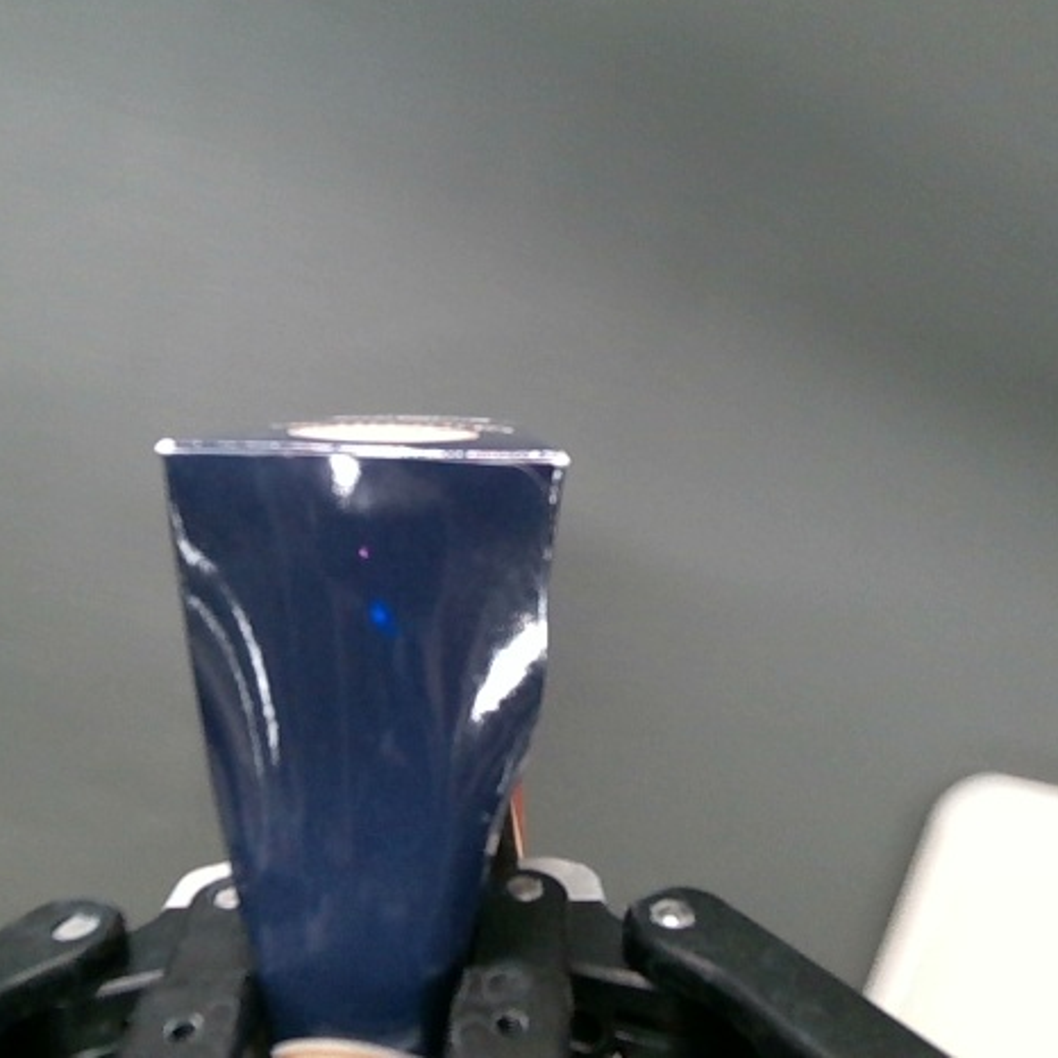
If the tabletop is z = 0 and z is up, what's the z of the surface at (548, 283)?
The surface at (548, 283) is 0 mm above the tabletop.
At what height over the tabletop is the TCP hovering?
The tool tip's height over the tabletop is 215 mm.
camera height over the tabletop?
The camera is 367 mm above the tabletop.
